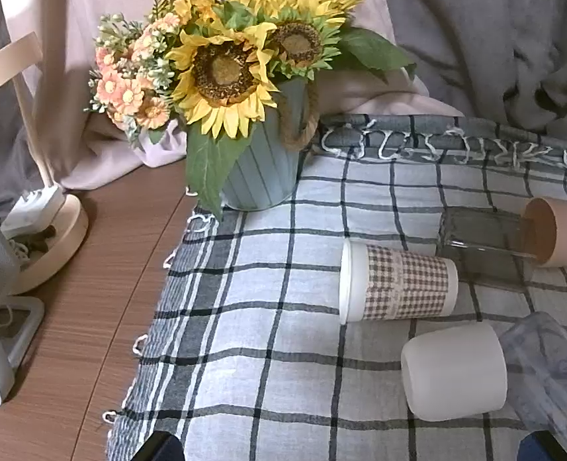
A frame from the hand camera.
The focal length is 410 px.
the smoky grey square cup at x=485, y=248 depth (from camera) (cm) ... 39.2
farther from viewpoint the wooden table at x=25, y=446 vs point x=479, y=191 ... point x=479, y=191
the plain white cup at x=453, y=371 z-depth (cm) ... 23.5
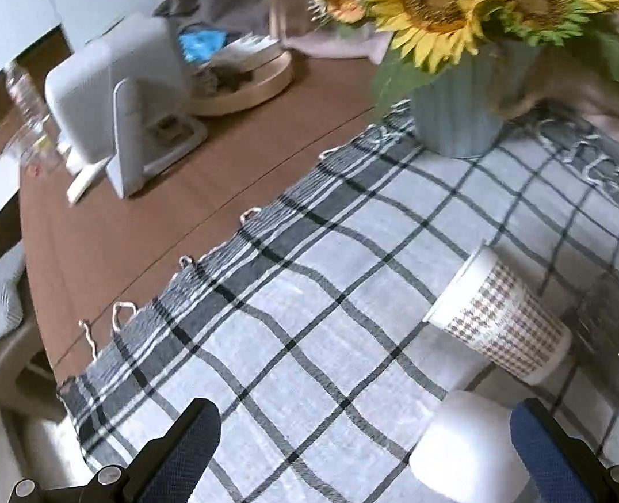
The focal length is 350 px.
the black-and-white checked cloth at x=312, y=324 depth (from camera) (cm) ... 26.8
farther from viewpoint the brown houndstooth paper cup at x=502, y=322 vs point x=553, y=237 ... point x=553, y=237
the plain white cup at x=470, y=454 z-depth (cm) ... 14.8
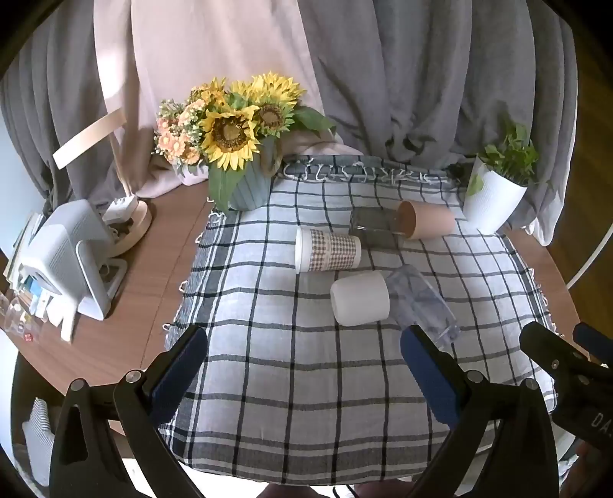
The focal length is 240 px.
the wooden table at x=169, y=238 depth (from camera) (cm) ... 44.2
farther from viewpoint the brown-checked paper cup at x=328, y=249 vs the smoky grey cup at x=374, y=226 ... smoky grey cup
the white plant pot at x=494, y=199 z-depth (cm) ... 36.0
